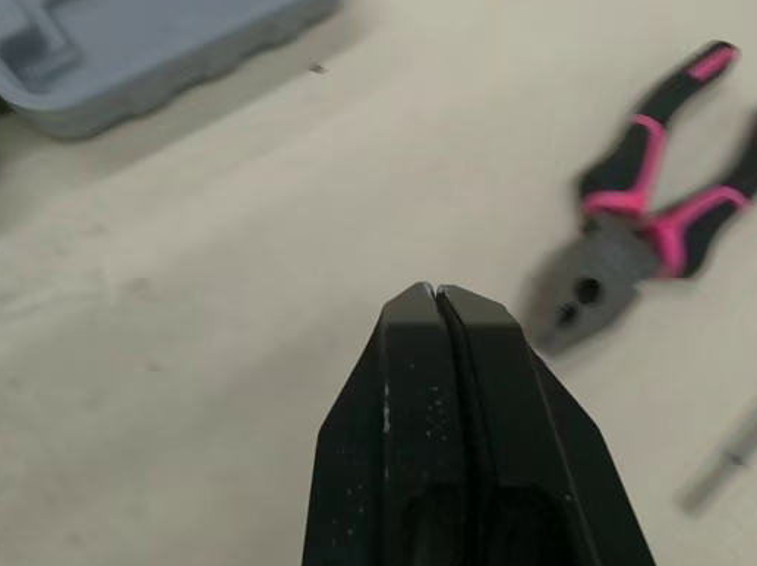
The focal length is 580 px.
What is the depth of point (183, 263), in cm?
16.0
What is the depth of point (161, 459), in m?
0.142
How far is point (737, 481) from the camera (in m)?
0.167
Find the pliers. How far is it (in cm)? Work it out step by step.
Location: (627, 246)
Edge pixels: (596, 165), (707, 254)
Size in pixels = sqrt((707 - 596)^2 + (254 - 165)^2) = 142 px
True size: about 4.4 cm
Distance from the camera = focal length * true size / size in pixels = 580 * 4.4 / 142 = 18.0 cm
